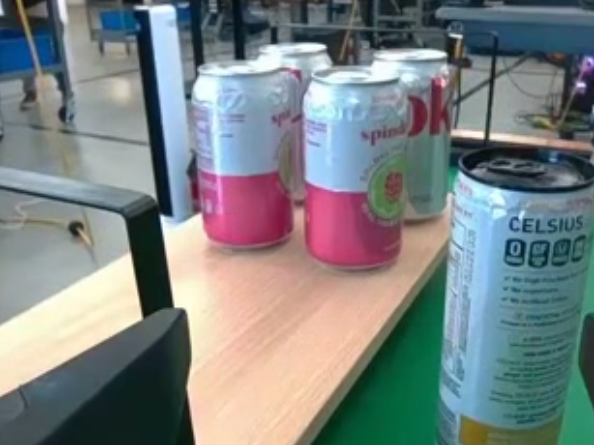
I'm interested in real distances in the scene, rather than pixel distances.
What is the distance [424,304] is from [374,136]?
0.14m

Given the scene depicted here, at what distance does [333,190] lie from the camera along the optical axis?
0.39m

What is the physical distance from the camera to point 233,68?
1.347 feet

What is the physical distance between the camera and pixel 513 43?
91.1 centimetres

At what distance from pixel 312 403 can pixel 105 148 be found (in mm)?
3107

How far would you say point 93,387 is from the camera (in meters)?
0.07

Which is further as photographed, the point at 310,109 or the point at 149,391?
the point at 310,109

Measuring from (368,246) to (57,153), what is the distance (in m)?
3.00

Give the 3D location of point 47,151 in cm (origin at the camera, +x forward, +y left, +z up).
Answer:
(316.3, 123.0, 34.9)

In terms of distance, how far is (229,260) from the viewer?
17.05 inches

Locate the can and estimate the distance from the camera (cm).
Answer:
(513,329), 23.8 cm

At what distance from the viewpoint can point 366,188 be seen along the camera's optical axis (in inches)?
15.01

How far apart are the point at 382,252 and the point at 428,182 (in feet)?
0.31

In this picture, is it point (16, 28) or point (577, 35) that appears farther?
point (16, 28)

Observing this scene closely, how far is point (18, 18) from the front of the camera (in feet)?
12.21

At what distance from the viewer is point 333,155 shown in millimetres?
376

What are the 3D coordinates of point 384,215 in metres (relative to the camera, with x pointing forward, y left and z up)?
(0.394, -0.055, 0.004)

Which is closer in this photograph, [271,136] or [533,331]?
[533,331]
